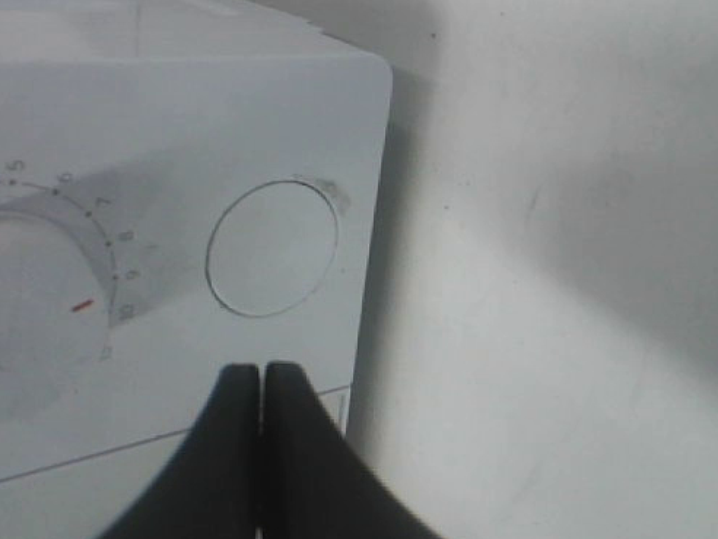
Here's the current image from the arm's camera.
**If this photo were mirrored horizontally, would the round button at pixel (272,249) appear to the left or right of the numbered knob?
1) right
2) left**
2

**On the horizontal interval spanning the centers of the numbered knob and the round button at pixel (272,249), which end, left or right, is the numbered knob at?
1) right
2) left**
2

